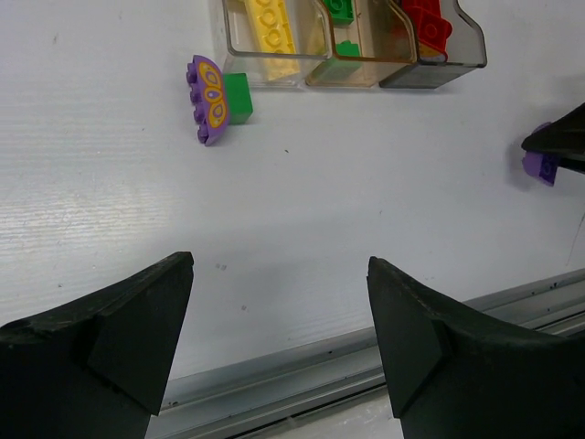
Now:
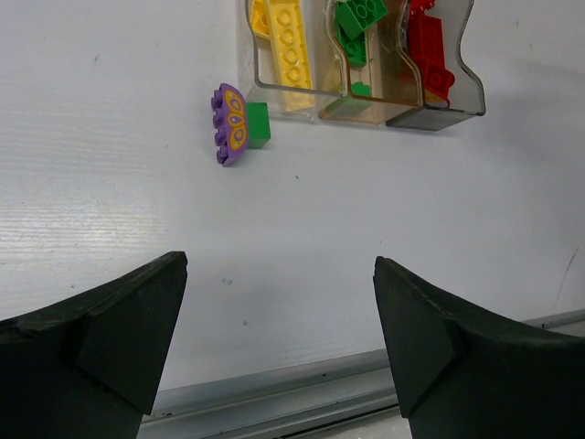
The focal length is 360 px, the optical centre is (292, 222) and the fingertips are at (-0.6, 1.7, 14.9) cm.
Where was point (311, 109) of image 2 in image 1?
[296, 75]
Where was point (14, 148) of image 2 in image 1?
out of view
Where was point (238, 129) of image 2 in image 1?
[217, 105]
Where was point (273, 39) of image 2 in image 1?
[248, 1]
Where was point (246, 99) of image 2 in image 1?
[222, 70]
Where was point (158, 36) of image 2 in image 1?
[121, 7]
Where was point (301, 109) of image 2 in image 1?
[284, 76]
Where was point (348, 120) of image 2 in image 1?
[337, 84]
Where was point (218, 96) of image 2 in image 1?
[191, 70]
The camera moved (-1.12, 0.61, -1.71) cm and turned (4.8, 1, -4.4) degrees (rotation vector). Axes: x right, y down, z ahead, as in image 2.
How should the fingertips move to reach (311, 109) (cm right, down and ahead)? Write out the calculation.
In image 1: (296, 75)
Lens distortion: small
Corrected for the turn = (296, 75) rotated by (-4.8, -1, 4.4) degrees = (299, 110)
Parallax in x = 299 - 311 = -12 px
Pixels from centre = 299 - 292 = 7 px
Depth = (focal length * move right - pixels from centre * move ahead) / parallax = (360 * (-1.12) - 7 * (-1.71)) / (-12) = (-403.2 - (-11.97)) / (-12) = -391.23 / (-12) = 32.6 cm
Right of the camera = (x - centre x) * depth / focal length = (311 - 292) * 32.6 / 360 = 1.7 cm
Down from the camera = (y - centre y) * depth / focal length = (109 - 222) * 32.6 / 360 = -10.2 cm
From the fingertips = (right, down, depth) - fingertips = (1.7, -10.2, 32.6) - (-0.6, 1.7, 14.9) = (2.3, -11.9, 17.7) cm
Would closing now pinch that exact spot? no
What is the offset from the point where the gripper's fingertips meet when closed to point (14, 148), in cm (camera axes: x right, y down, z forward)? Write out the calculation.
In image 1: out of view, so can't triangulate
Depth by eye ≈ 26.2 cm
Right of the camera ≈ -20.6 cm
Down from the camera ≈ -5.5 cm
From the fingertips = (right, down, depth) - fingertips = (-20.6, -5.5, 26.2) - (-0.6, 1.7, 14.9) = (-20.0, -7.2, 11.3) cm
Would closing now pinch that exact spot? no
